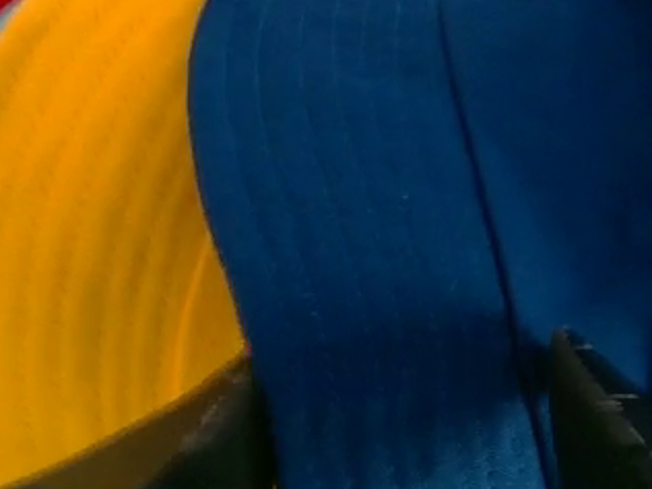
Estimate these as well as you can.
depth excess of point <42, 122> over point <324, 450> = 1.5 inches.
camera proximity point <141, 306> vs point <314, 168> = Point <314, 168>.
depth at point <525, 137> = 5.5 inches.
point <432, 126> depth (from camera) = 5.3 inches.
point <605, 227> depth (from camera) = 5.7 inches.
distance between point <432, 126> and point <525, 137> = 0.7 inches.
line length point <42, 122> to point <605, 227> = 4.4 inches.
